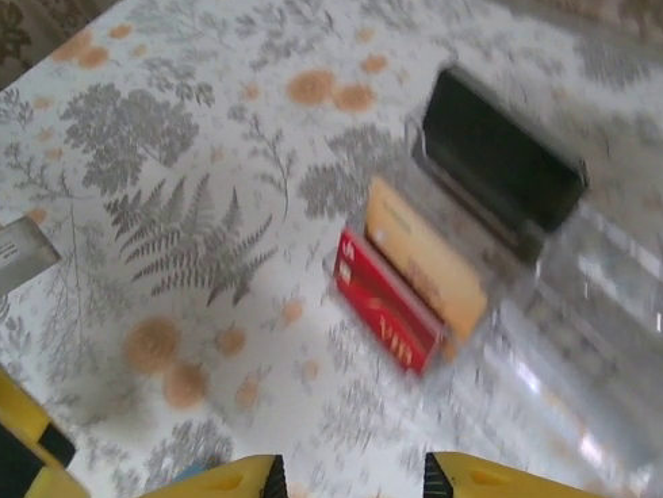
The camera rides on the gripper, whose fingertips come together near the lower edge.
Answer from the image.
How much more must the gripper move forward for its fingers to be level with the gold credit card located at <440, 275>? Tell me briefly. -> Roughly 0.17 m ahead of the tips.
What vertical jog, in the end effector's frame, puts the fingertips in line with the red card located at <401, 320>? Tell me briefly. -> It's 0.07 m down in the gripper's frame.
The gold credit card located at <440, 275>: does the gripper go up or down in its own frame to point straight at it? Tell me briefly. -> It's down.
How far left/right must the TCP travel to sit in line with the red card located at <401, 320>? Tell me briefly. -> Best guess: 0.03 m to the right.
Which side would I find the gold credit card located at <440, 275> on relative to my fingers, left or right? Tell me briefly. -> My answer: right.
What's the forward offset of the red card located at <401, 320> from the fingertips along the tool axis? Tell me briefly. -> Roughly 0.18 m.
